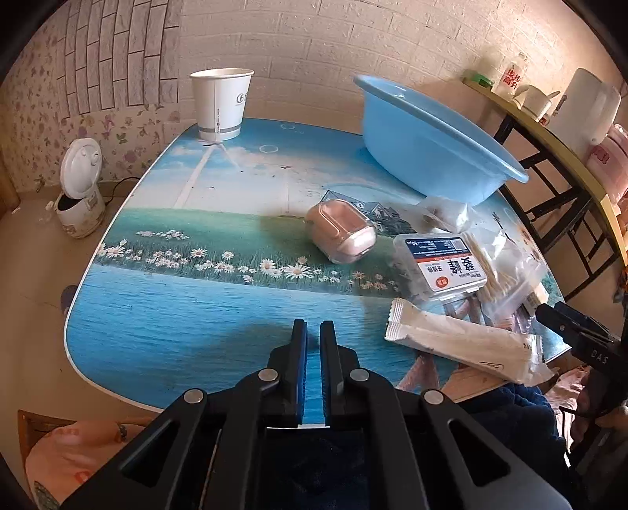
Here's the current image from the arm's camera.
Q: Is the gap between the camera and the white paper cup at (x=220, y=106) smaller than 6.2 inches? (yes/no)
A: no
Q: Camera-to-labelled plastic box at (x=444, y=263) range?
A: 6.0 inches
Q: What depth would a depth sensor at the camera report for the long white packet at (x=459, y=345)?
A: 5.2 inches
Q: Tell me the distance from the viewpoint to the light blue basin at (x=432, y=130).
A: 6.8 inches
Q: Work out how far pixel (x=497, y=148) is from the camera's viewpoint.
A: 10.3 inches
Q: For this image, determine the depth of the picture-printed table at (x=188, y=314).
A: 4.8 inches
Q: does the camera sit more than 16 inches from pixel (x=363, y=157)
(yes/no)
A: no
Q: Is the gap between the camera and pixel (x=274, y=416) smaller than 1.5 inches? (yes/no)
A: no
